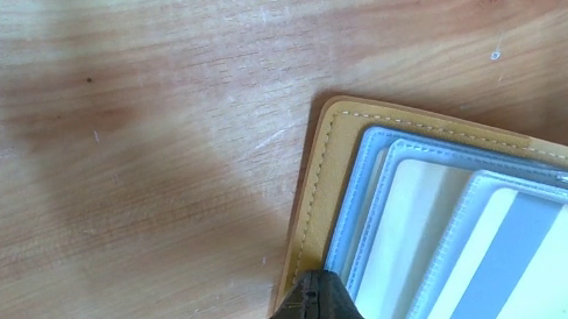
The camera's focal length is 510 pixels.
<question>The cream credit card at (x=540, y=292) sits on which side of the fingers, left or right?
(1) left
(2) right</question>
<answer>(2)</answer>
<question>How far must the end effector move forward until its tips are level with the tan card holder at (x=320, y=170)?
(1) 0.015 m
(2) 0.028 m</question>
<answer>(1)</answer>
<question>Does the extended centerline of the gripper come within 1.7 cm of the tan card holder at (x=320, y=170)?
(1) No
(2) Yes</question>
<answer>(1)</answer>
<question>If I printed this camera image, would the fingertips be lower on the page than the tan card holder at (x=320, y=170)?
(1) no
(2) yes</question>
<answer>(2)</answer>
